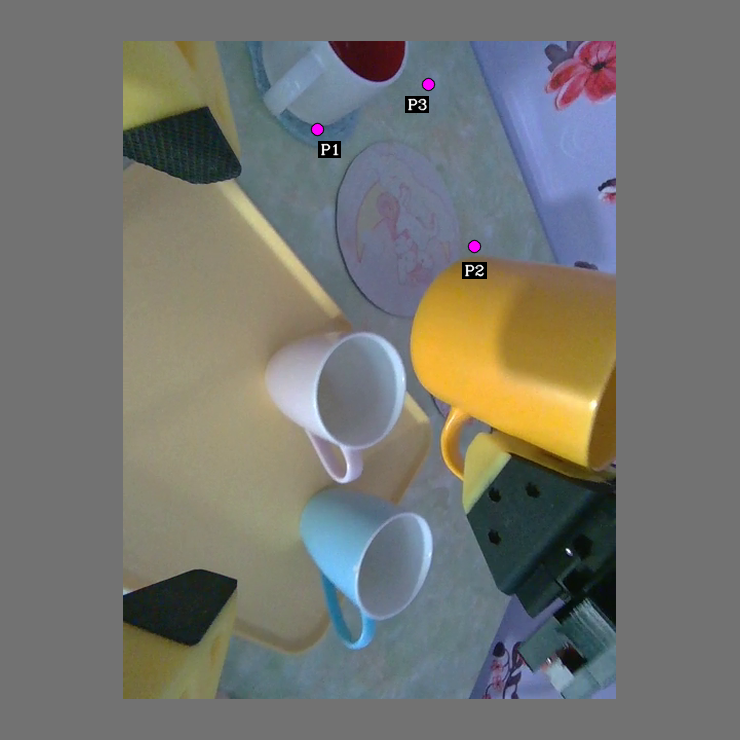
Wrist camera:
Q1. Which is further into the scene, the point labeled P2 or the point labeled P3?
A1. the point labeled P2

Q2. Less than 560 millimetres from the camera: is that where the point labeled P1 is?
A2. yes

